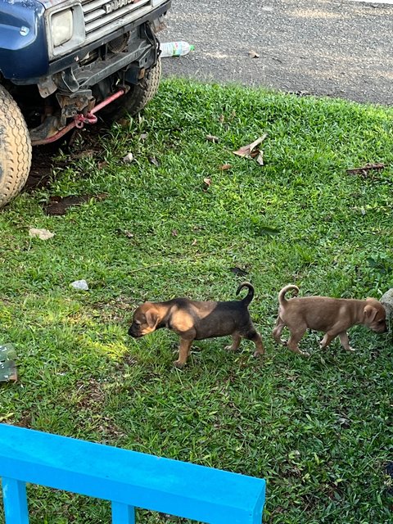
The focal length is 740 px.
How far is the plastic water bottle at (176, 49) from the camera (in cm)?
854.7
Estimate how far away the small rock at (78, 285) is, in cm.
449.6
